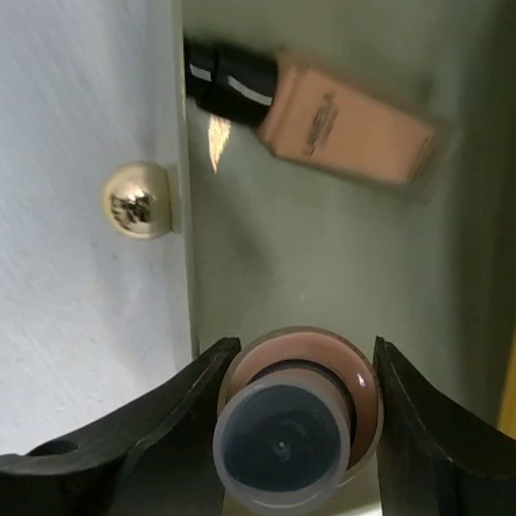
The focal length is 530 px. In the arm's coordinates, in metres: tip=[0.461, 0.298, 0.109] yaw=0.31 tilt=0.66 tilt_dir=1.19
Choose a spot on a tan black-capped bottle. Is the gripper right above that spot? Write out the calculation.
Tan black-capped bottle: pixel (288, 424)
Going straight down, the gripper lands at: (227, 261)
Offset right in the image ≈ -0.024 m (measured parallel to the ground, though from here the point appears right of the landing spot)
Offset up in the image ≈ 0.014 m (measured parallel to the ground, though from here the point appears below the landing spot)
Image right, in the arm's axes = (cos(yaw), sin(yaw)) = (cos(0.31), sin(0.31)) = (0.952, 0.305)
Image up, in the arm's axes = (-sin(yaw), cos(yaw)) = (-0.305, 0.952)
Move = offset right × image right + offset up × image up = -0.024 × (0.952, 0.305) + 0.014 × (-0.305, 0.952) = (-0.027, 0.006) m
Goal = tip + move = (0.461, 0.298) + (-0.027, 0.006) = (0.434, 0.304) m
Distance to move = √((-0.027)² + 0.006²) = 0.028 m
Lined up (within 0.02 m)? 0.028 ≥ 0.02, so no
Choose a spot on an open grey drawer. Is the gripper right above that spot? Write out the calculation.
Open grey drawer: pixel (492, 213)
Going straight down, the gripper lands at: (227, 261)
Offset right in the image ≈ 0.095 m
Offset up in the image ≈ 0.020 m
Image right, in the arm's axes = (cos(yaw), sin(yaw)) = (cos(0.31), sin(0.31)) = (0.952, 0.305)
Image up, in the arm's axes = (-sin(yaw), cos(yaw)) = (-0.305, 0.952)
Move = offset right × image right + offset up × image up = 0.095 × (0.952, 0.305) + 0.020 × (-0.305, 0.952) = (0.084, 0.048) m
Goal = tip + move = (0.461, 0.298) + (0.084, 0.048) = (0.545, 0.346) m
Distance to move = √(0.084² + 0.048²) = 0.097 m
Lined up (within 0.02 m)? 0.097 ≥ 0.02, so no
